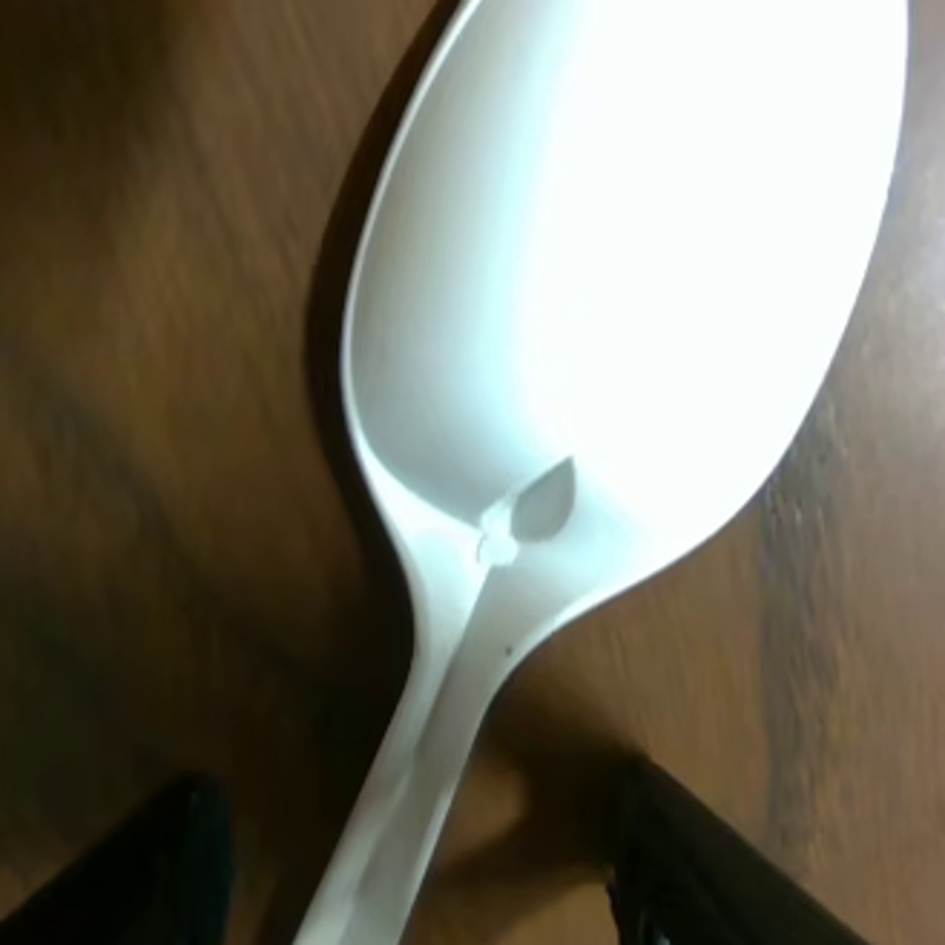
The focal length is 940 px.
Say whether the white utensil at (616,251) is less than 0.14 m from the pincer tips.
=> Yep
